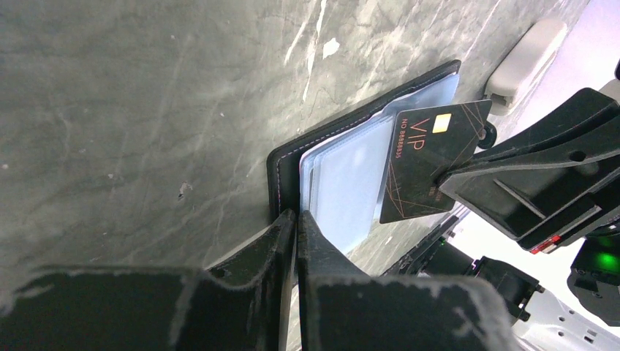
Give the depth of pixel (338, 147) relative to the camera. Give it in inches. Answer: 5.6
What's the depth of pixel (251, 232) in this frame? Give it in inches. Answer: 5.6
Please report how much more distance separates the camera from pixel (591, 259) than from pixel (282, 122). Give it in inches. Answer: 5.9
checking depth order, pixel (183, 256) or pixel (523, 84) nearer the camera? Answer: pixel (183, 256)
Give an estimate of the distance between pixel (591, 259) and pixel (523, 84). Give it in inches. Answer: 6.5
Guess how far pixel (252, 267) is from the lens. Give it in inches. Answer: 3.2
